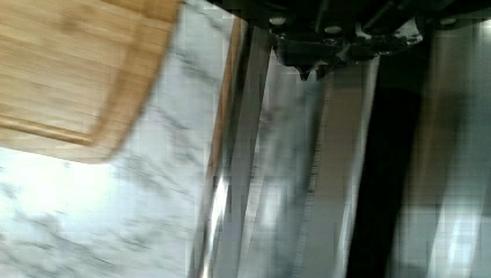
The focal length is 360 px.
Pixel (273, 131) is 4 centimetres above the work surface.
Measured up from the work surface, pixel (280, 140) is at 5 centimetres.
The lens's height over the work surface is 34 centimetres.
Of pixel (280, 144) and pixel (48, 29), pixel (280, 144) is higher.
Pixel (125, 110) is 2 centimetres above the work surface.
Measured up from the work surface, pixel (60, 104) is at 2 centimetres.
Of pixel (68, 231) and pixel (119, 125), pixel (119, 125) is higher.
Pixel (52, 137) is 2 centimetres above the work surface.
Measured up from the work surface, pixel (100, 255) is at 0 centimetres.
